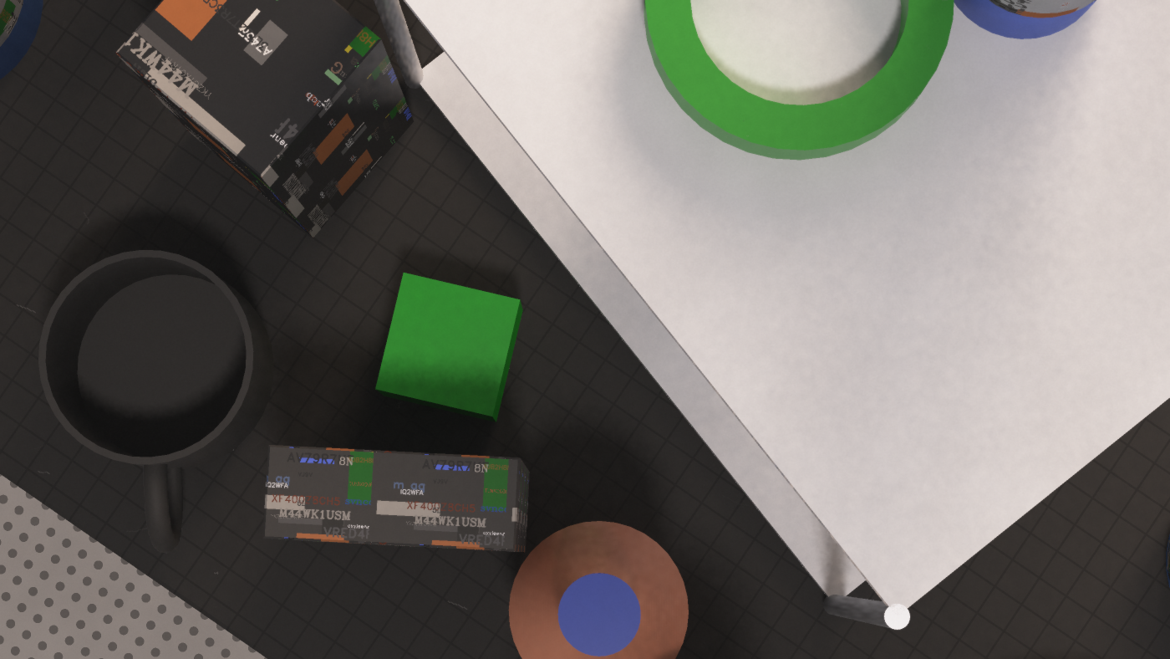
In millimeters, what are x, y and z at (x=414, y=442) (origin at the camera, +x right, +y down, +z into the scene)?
(-75, 50, 1251)

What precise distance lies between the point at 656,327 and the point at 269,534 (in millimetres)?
246

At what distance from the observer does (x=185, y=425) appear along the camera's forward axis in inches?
49.14

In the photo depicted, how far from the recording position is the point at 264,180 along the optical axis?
1.07m

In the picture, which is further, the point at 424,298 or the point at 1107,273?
the point at 424,298

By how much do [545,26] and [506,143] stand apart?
9.87 inches

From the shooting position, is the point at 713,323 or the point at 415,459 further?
the point at 415,459

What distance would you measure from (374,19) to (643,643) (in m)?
0.35

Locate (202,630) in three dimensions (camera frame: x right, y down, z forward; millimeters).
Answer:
(-254, 200, 1880)

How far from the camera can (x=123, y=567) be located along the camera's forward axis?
1883 mm

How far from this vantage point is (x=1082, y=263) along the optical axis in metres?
1.00

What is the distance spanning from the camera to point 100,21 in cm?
126.7

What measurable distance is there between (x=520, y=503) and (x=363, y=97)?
6.75 inches

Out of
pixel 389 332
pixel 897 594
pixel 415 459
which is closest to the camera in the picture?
pixel 897 594

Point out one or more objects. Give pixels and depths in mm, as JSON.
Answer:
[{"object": "bottle", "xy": [598, 596], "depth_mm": 1024}]

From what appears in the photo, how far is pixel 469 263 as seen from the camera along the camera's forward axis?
49.52 inches

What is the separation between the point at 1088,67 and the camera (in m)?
1.00

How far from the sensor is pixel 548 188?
49.31 inches
